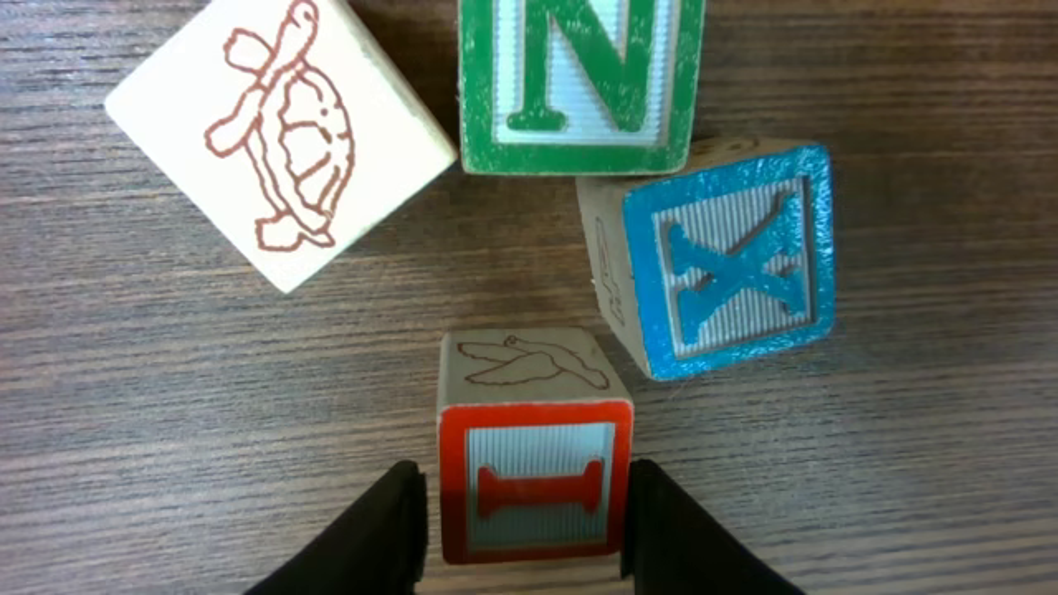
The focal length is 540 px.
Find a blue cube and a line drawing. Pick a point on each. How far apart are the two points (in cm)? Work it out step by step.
Blue cube: pixel (711, 237), depth ≈ 7.4 cm
Line drawing: pixel (288, 124), depth ≈ 6.4 cm
Difference across the image ≈ 5.5 cm
Depth difference = 7.4 - 6.4 = 1.0 cm
Straight-line distance = sqrt(difference across the image^2 + depth difference^2) = sqrt(5.5^2 + 1.0^2) = 5.6 cm
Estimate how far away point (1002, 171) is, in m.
0.109
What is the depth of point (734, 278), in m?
0.076
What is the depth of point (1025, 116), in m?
0.106
